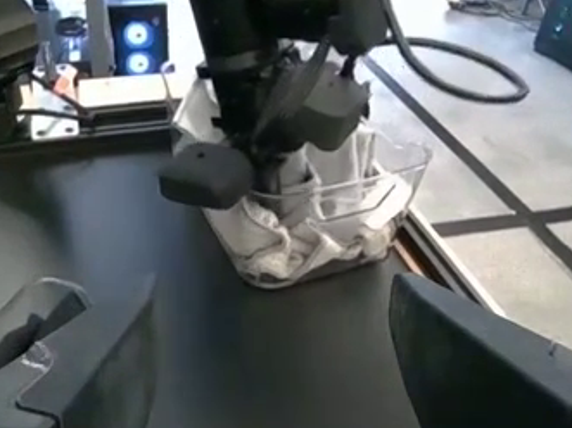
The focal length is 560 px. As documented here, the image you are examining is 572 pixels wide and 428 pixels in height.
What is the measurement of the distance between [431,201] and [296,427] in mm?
1745

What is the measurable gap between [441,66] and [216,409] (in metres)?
2.89

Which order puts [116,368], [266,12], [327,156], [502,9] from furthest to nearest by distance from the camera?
[502,9] → [327,156] → [266,12] → [116,368]

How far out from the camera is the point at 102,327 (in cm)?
7.8

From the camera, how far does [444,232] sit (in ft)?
6.25

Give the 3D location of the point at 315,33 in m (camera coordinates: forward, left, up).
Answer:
(0.347, -0.017, 0.111)

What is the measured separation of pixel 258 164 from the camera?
424mm

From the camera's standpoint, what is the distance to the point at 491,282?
1738 mm

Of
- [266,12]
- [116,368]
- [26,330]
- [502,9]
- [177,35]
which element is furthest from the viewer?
[502,9]

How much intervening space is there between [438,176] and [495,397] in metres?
2.17

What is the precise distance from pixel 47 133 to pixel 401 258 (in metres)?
0.39

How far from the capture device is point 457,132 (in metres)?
2.45

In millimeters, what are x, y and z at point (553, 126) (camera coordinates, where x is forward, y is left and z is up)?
(2563, -1170, 386)

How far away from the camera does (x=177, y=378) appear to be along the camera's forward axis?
0.39 meters

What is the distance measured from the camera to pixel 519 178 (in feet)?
7.24

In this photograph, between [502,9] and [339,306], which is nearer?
[339,306]

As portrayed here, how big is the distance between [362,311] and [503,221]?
5.447 feet

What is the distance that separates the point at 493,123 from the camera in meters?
2.55

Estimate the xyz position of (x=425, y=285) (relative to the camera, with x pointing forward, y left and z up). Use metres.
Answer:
(0.102, -0.024, -0.013)

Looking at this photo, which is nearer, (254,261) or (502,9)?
(254,261)

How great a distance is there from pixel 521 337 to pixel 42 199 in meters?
0.53

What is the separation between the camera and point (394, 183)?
462 millimetres

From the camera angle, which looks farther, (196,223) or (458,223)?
(458,223)
